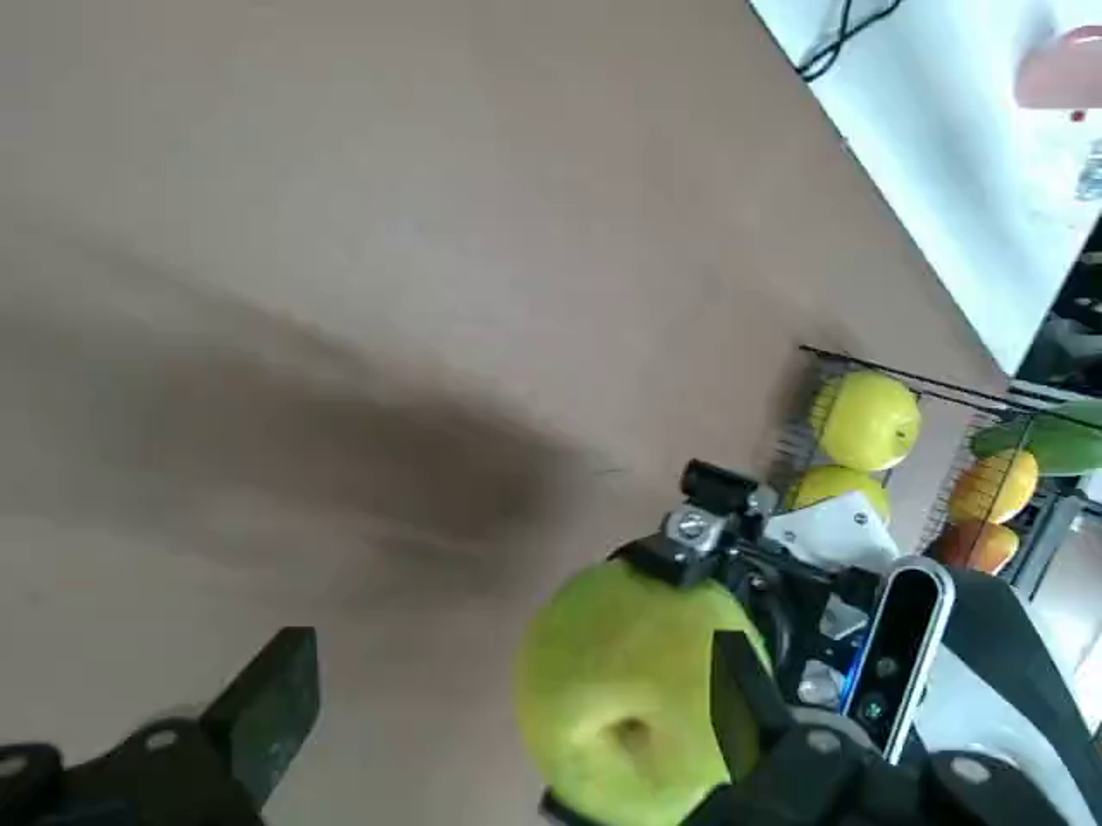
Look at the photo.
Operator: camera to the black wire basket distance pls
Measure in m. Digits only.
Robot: 0.728
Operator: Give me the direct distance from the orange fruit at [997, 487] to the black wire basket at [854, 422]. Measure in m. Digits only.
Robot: 0.149
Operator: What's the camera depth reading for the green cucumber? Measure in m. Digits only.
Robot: 0.638
